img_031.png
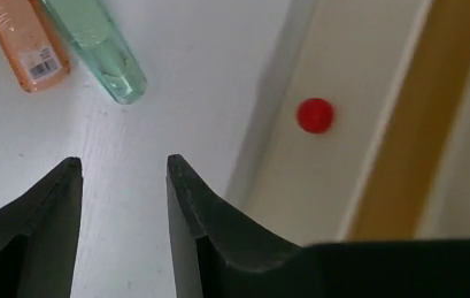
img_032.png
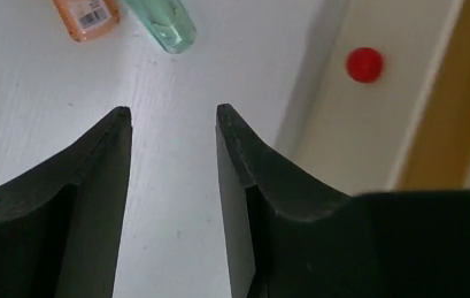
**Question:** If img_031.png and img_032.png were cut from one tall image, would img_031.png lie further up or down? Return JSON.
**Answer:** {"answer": "up"}

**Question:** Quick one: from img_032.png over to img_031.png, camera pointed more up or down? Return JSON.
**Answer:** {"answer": "up"}

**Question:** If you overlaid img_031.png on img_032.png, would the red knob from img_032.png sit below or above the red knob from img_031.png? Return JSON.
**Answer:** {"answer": "above"}

